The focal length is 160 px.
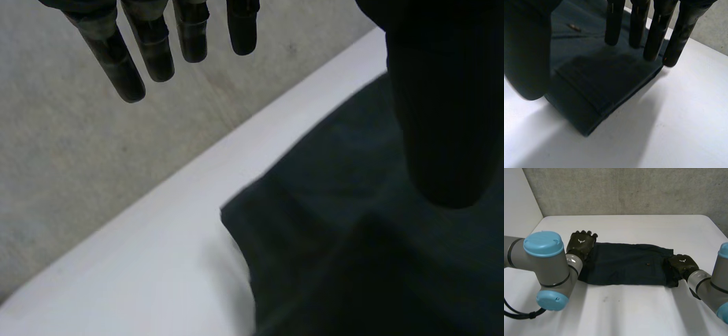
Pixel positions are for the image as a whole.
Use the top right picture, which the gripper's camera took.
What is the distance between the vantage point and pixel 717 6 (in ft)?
1.766

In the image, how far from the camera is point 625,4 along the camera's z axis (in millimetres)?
673

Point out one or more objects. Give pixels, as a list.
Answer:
- shorts [597, 82]

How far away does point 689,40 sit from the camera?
1.859ft

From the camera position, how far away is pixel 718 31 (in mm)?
563

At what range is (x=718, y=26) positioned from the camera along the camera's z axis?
558 millimetres

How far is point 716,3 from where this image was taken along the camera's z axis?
535mm

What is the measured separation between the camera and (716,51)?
57.0cm
